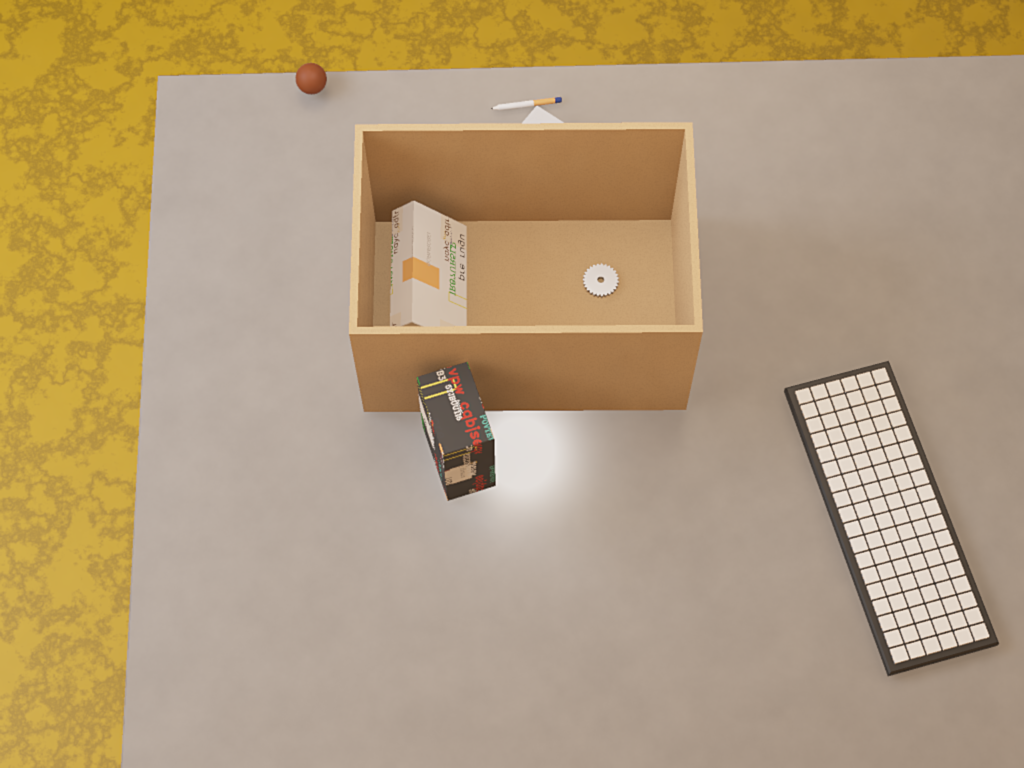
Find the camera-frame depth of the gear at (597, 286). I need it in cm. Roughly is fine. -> 232 cm
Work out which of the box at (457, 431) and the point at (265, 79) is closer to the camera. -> The box at (457, 431)
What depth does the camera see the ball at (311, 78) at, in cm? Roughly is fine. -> 240 cm
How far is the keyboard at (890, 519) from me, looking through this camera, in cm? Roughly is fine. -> 219 cm
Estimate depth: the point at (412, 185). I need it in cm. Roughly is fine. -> 228 cm
